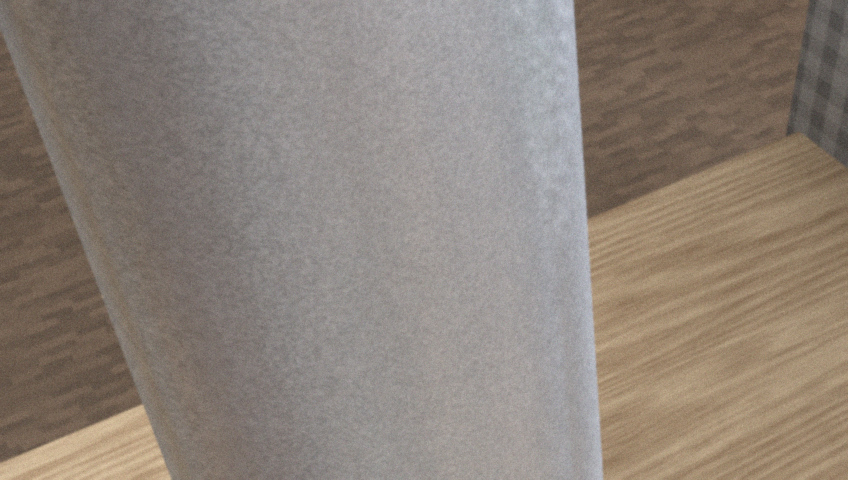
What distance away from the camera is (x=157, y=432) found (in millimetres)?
270

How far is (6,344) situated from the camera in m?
2.135

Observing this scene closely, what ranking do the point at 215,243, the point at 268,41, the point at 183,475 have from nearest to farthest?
the point at 268,41
the point at 215,243
the point at 183,475

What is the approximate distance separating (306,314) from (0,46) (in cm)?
260.7

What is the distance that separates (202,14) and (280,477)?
9.0cm

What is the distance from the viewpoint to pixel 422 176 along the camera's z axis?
0.668ft

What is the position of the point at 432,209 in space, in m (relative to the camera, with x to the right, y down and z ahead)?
(0.001, -0.004, 0.208)

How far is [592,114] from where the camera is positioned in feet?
8.250

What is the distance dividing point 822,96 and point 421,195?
863 millimetres

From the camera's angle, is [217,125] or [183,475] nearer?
[217,125]

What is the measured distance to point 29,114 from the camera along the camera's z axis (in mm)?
2541

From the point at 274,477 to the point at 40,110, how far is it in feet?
0.227

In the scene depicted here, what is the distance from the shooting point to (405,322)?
220 millimetres

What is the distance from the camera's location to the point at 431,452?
0.241 meters

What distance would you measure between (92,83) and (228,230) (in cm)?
2.7

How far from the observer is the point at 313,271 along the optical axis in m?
0.209

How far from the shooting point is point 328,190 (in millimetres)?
200

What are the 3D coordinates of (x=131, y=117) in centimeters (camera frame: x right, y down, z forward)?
(-3.7, -1.6, 19.6)

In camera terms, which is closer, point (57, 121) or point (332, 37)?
point (332, 37)

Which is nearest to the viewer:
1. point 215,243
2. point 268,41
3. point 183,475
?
point 268,41

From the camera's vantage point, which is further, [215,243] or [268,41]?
[215,243]

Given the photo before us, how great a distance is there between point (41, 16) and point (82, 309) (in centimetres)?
204.6

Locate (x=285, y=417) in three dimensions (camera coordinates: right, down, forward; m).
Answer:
(-0.021, 0.027, 0.232)
